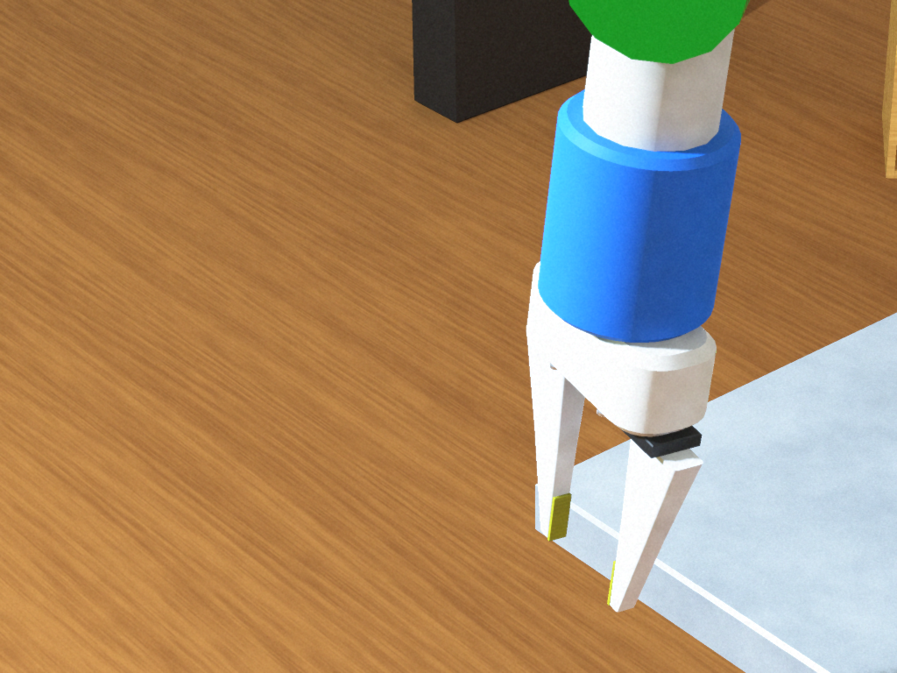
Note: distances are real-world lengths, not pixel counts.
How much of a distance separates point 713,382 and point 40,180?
86.2 centimetres

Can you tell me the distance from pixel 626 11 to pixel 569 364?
15.7 cm

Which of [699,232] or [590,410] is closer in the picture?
[699,232]

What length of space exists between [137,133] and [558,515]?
2055 mm

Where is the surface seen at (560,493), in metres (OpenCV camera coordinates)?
(0.045, 0.063, 1.020)

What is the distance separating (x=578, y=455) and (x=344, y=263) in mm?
446

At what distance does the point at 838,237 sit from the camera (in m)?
2.77

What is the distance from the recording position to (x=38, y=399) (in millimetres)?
2507

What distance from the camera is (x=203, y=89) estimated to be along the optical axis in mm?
3115

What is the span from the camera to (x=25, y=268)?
273.4 cm

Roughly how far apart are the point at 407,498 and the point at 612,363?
1435 mm

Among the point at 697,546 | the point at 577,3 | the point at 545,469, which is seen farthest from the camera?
the point at 697,546

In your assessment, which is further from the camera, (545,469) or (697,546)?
(697,546)

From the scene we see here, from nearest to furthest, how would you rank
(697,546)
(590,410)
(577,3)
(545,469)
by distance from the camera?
(577,3)
(545,469)
(697,546)
(590,410)

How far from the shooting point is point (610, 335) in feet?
3.01

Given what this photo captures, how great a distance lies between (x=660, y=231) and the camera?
0.90 metres

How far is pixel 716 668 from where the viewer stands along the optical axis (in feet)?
6.98

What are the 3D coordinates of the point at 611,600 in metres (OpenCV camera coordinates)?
(0.064, 0.103, 0.993)

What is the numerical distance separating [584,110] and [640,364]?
9.4 cm

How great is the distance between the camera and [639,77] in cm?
87.4

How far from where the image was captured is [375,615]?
7.205 feet

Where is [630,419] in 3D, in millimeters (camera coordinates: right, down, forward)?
(66, 30, 928)
